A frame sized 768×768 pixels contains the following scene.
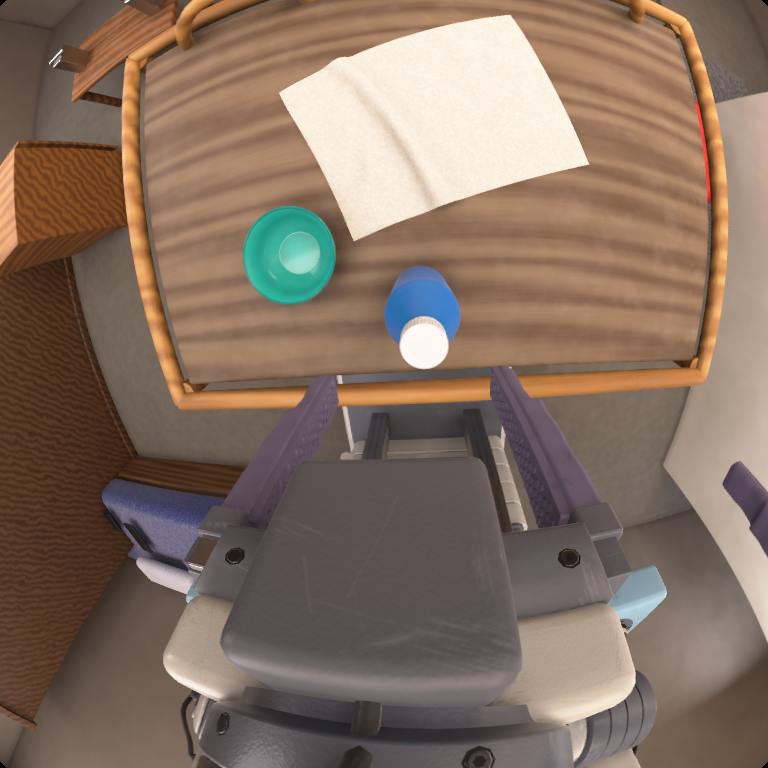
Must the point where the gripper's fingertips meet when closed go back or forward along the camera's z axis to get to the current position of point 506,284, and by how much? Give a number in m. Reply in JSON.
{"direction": "forward", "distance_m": 0.233}

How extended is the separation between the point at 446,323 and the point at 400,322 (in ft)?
0.12

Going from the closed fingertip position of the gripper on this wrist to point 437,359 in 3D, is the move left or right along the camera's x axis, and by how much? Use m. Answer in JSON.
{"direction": "right", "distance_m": 0.023}

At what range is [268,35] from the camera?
0.826ft

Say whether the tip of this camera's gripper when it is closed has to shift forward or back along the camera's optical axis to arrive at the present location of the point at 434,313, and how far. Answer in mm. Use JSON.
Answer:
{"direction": "forward", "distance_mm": 82}

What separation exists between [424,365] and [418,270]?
0.17 metres

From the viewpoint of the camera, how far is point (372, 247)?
1.306ft

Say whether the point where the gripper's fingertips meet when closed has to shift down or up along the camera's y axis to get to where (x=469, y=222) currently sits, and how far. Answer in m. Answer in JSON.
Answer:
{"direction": "up", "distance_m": 0.207}

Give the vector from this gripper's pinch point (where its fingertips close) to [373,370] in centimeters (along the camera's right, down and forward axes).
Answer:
(-3.0, -2.0, 30.9)

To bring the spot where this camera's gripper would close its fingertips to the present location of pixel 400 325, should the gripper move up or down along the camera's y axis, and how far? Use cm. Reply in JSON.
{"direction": "up", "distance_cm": 4.8}

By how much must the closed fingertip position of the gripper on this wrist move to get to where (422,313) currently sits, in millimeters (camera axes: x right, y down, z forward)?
(15, -55, 79)

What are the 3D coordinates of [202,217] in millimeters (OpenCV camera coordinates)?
(-273, -250, 390)

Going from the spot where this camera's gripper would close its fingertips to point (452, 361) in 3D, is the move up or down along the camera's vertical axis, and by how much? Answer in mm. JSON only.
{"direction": "up", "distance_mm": 33}

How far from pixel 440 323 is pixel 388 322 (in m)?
0.06

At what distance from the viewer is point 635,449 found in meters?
1.29

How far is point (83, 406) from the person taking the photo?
1.28 m

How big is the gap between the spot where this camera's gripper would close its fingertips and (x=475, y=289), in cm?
29.3

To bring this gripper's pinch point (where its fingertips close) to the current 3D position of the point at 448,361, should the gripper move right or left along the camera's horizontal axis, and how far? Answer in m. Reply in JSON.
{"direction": "right", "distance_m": 0.078}

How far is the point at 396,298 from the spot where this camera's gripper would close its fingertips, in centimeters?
13.4

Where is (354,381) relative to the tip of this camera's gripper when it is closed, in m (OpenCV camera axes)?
(-0.109, -0.008, 0.859)
